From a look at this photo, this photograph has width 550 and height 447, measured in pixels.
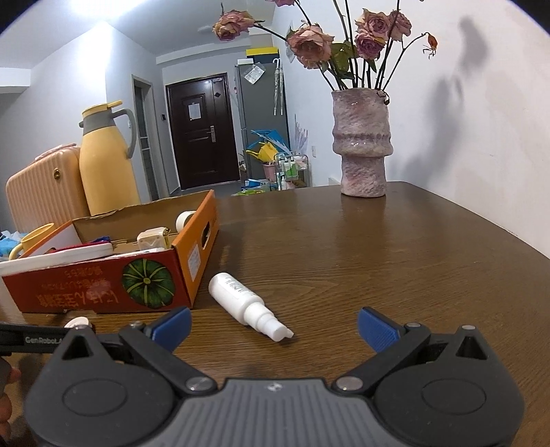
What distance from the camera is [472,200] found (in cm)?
42.1

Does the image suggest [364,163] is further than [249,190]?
No

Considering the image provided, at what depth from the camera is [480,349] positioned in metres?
0.06

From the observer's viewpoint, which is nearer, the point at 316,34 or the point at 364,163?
the point at 316,34

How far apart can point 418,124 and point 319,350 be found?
65.0 cm

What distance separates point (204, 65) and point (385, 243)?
491.3 centimetres

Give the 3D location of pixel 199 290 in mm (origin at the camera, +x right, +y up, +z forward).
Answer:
(-86, -47, 277)

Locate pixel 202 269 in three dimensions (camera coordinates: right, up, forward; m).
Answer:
(-0.089, -0.026, 0.302)

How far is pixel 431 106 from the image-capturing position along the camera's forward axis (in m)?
0.47

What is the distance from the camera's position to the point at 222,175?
15.069 feet

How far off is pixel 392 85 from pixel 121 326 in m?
0.86

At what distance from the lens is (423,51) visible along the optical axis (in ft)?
1.34

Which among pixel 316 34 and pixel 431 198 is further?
pixel 431 198

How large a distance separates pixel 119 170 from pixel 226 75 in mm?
4462

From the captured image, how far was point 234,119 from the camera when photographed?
163.98 inches

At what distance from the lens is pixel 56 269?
0.685 feet

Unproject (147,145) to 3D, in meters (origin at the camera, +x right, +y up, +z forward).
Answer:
(-2.044, 1.628, 3.470)

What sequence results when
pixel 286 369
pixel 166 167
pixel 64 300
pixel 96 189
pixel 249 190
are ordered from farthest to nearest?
pixel 166 167, pixel 249 190, pixel 96 189, pixel 64 300, pixel 286 369

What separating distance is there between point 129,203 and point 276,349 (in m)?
0.53

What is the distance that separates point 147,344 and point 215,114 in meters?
4.86

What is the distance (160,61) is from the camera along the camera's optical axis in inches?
132.02

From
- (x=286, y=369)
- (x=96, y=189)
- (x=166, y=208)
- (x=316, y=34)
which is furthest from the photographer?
(x=96, y=189)

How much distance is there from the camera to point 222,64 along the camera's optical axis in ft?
12.09
